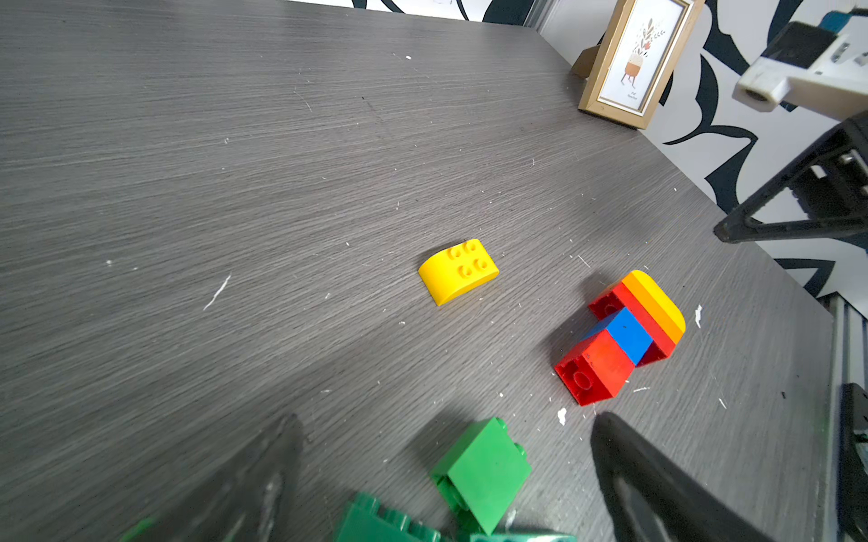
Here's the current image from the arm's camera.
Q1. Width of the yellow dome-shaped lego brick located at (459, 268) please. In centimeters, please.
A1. Approx. 3.4 centimeters.

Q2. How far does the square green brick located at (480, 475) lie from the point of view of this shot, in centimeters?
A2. Approx. 15.2 centimeters.

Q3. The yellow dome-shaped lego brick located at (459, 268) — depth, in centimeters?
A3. Approx. 23.0 centimeters.

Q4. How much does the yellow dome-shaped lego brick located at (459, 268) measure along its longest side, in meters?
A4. Approx. 0.057 meters.

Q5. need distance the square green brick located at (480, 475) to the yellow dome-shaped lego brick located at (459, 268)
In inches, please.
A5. Approx. 4.9 inches.

